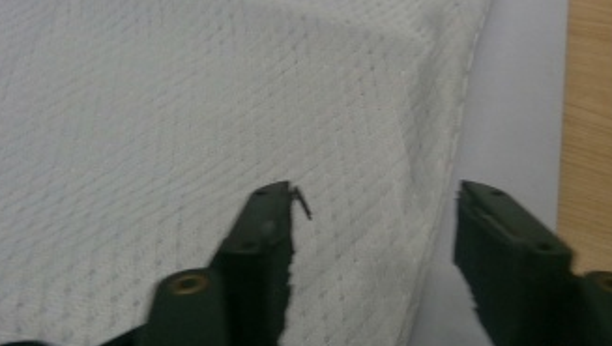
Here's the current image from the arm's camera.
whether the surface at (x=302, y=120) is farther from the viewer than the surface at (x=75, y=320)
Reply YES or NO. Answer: YES.
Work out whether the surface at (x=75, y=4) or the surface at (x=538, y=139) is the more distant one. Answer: the surface at (x=75, y=4)
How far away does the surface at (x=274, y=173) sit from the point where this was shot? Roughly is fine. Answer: About 17 cm.
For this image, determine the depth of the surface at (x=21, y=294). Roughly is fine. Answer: That's 15 cm.
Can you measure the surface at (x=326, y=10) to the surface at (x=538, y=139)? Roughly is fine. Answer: Best guess: 12 cm.
